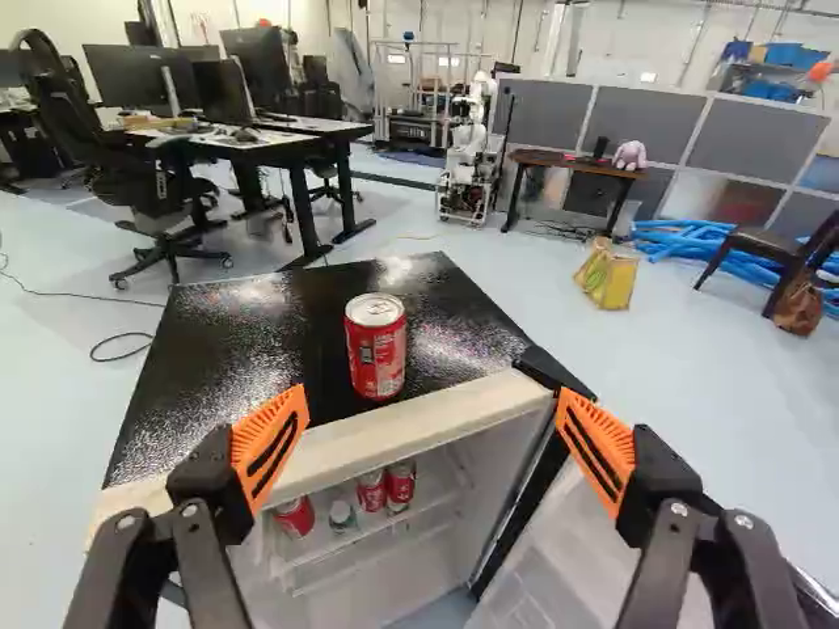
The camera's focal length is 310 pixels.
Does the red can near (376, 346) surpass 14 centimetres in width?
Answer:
no
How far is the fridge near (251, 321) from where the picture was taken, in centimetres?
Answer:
roughly 43.5 centimetres
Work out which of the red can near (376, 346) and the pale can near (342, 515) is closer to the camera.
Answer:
the red can
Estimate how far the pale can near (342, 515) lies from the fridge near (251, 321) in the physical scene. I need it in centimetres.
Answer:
roughly 40.6 centimetres
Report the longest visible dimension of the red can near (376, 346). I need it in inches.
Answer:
roughly 4.5 inches
